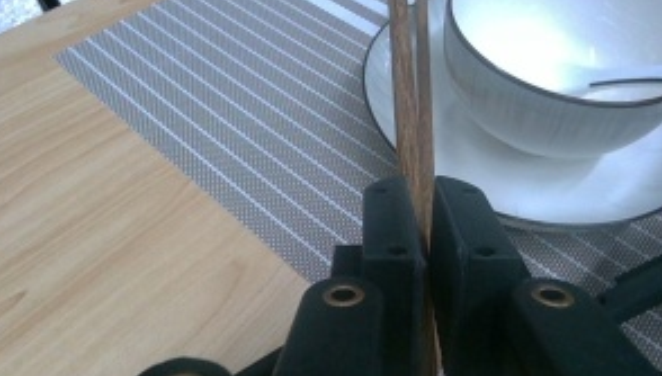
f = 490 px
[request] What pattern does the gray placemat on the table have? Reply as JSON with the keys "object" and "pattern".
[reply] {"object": "placemat", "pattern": "striped"}
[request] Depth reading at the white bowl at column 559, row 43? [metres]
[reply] 0.243 m
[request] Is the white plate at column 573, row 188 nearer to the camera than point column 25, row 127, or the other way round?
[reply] the white plate at column 573, row 188
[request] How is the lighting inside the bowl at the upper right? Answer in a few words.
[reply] Very bright, nearly washed out
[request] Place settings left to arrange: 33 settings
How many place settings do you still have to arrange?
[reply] You have 33 settings left to arrange.
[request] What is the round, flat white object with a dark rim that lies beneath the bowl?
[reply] It is a plate.
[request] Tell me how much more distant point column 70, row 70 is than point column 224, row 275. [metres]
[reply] 0.089 m
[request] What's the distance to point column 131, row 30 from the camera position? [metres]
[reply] 0.335 m
